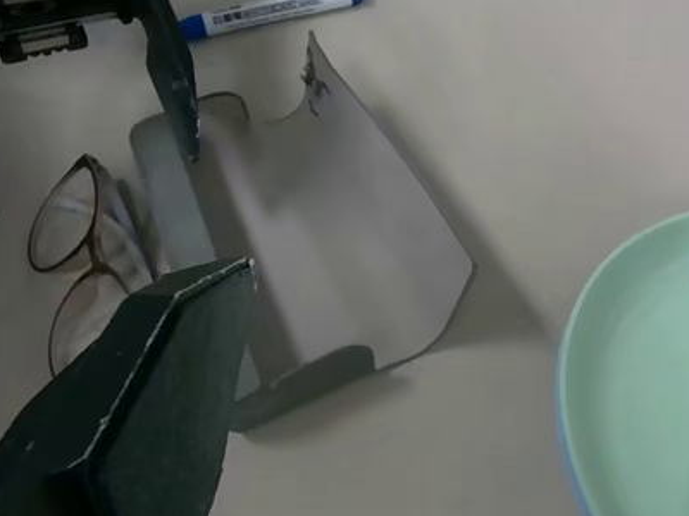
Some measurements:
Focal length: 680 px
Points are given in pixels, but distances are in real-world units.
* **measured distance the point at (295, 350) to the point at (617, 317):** 12 centimetres.
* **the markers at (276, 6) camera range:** 36 centimetres.
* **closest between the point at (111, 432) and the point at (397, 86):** The point at (111, 432).
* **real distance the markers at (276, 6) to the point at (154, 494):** 33 centimetres.
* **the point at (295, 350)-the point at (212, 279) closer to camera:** The point at (212, 279).
